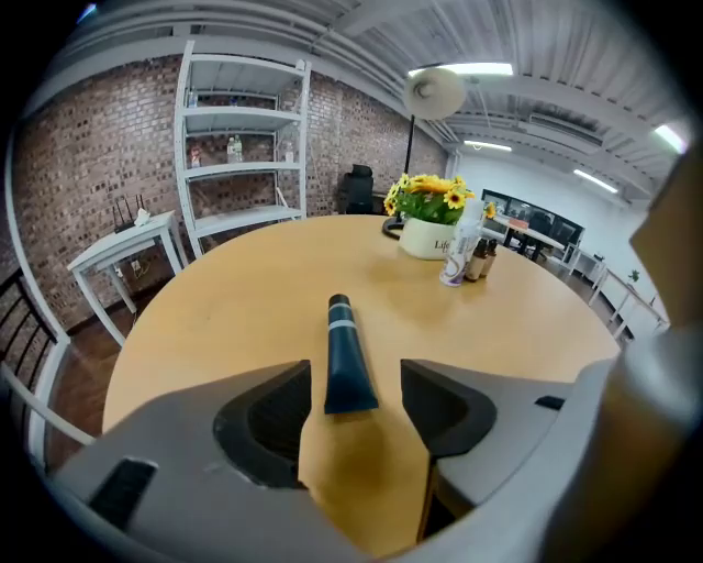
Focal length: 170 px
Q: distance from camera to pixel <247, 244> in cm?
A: 35.2
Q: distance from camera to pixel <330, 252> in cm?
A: 33.6
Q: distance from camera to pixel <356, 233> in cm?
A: 45.8
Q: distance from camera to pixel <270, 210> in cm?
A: 147.9
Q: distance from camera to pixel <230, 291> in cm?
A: 20.3
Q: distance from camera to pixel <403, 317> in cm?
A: 19.1
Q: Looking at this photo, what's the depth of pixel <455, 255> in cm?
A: 23.1
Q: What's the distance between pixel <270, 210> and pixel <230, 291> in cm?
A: 159.1
